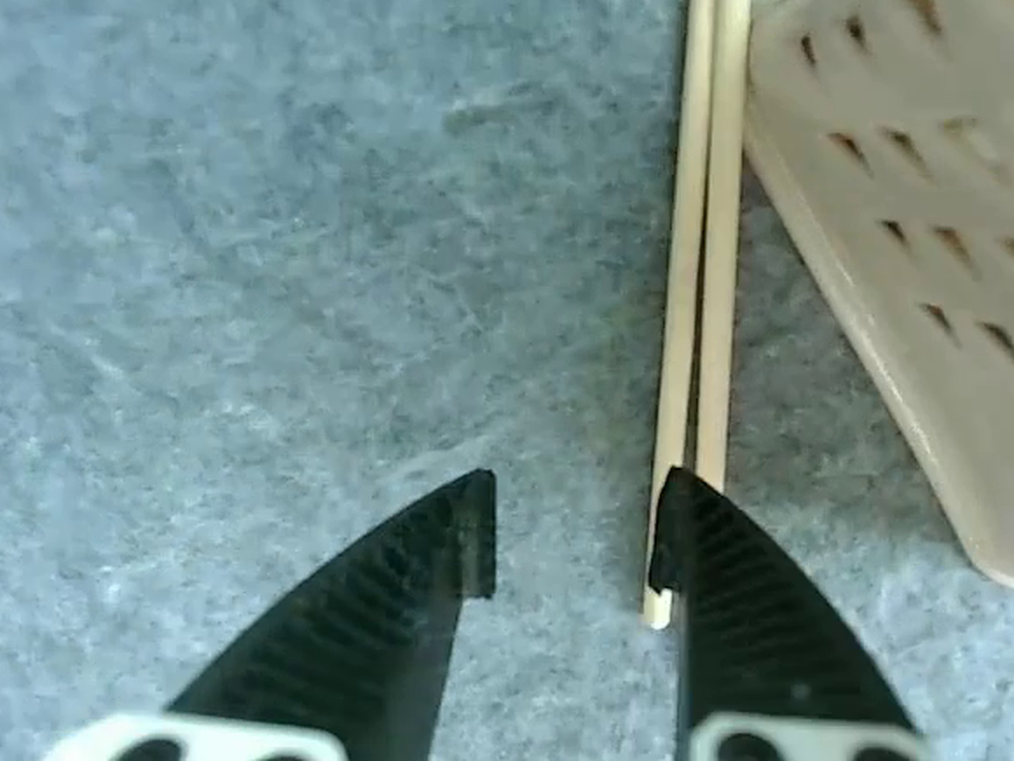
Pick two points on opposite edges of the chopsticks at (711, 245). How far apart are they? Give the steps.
Real span ≈ 1.3 cm
Opposite edges: (671, 243), (737, 247)
Span in the image = √((737 - 671)² + (247 - 243)²) = 66 px
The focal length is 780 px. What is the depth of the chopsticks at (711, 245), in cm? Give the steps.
Distance from the camera = focal length × real span / span in the image = 780 × 1.3 / 66 = 15.4 cm
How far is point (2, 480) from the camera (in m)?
0.15
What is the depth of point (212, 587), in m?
0.16
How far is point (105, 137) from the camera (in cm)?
13.8
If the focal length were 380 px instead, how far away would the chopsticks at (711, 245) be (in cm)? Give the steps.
Distance from the camera = focal length × real span / span in the image = 380 × 1.3 / 66 = 7.5 cm
